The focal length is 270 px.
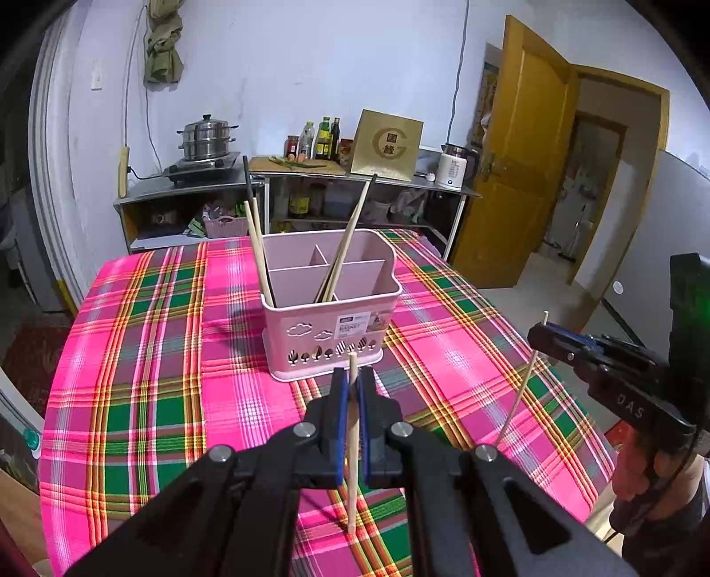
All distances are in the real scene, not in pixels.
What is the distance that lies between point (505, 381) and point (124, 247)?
1.510 m

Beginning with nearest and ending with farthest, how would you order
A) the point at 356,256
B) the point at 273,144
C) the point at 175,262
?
the point at 356,256
the point at 175,262
the point at 273,144

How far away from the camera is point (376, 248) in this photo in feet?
1.066

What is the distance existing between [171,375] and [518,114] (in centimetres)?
186.1

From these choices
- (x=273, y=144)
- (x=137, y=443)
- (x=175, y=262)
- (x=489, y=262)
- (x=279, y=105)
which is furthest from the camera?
(x=489, y=262)

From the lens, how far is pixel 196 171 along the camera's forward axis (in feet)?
3.006

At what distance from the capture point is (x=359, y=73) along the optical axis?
1.126 m

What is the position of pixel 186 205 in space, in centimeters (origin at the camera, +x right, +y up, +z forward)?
(-80.9, 48.6, 110.0)

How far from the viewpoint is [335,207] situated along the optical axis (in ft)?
4.920

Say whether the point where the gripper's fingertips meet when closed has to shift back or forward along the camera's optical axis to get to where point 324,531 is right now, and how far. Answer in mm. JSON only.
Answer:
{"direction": "forward", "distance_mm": 47}

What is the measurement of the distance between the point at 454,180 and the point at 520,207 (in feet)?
2.284

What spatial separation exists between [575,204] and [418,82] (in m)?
3.059

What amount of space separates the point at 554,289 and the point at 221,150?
297.2cm

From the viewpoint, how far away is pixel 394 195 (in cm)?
153.9

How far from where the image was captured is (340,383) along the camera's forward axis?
0.346 ft

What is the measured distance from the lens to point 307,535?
0.172 meters

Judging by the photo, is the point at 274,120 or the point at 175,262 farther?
the point at 274,120

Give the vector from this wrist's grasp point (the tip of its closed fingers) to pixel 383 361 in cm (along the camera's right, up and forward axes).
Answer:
(4.2, -3.8, 21.8)

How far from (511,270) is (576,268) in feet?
4.633

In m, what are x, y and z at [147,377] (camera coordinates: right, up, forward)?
(-0.255, -0.090, 0.262)

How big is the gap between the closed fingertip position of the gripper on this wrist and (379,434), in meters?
0.055

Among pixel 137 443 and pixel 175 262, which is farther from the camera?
pixel 175 262

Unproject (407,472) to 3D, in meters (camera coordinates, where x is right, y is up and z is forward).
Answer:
(0.015, -0.046, 0.064)

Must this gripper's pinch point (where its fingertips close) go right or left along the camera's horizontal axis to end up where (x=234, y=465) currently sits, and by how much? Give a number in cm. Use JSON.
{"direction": "left", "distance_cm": 3.2}

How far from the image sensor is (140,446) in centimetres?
19.4

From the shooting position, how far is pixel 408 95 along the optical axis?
125.2 cm

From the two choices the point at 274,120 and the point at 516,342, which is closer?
the point at 516,342
